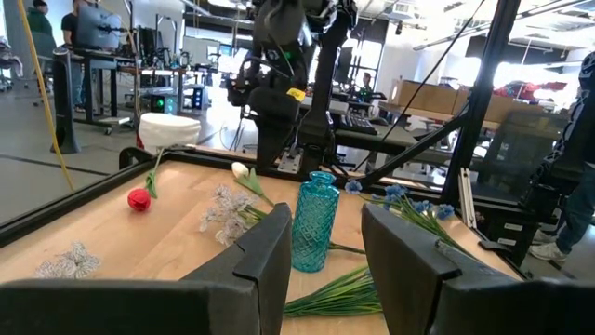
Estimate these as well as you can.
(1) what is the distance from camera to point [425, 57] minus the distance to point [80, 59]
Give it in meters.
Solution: 0.8 m more distance.
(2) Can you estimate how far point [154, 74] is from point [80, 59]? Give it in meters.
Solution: It's about 0.9 m.
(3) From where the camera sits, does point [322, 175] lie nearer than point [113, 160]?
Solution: Yes.
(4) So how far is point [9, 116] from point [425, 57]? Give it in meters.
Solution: Straight line: 6.1 m.
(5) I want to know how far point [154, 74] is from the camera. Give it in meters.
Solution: 4.5 m.
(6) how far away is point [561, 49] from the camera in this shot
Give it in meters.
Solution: The camera is 4.6 m from point [561, 49].
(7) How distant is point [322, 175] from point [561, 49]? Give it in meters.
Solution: Close to 6.1 m.
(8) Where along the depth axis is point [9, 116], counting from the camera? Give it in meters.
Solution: About 4.1 m from the camera.
